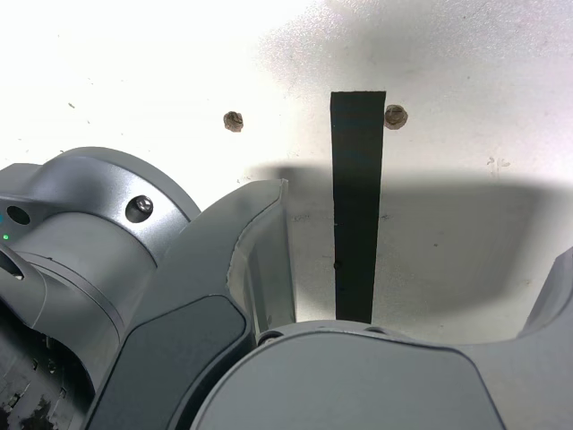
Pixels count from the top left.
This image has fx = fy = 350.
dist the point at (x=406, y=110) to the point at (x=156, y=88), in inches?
4.0 inches
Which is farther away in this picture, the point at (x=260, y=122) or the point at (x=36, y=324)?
the point at (x=260, y=122)
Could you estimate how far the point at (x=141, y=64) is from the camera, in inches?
5.5 inches
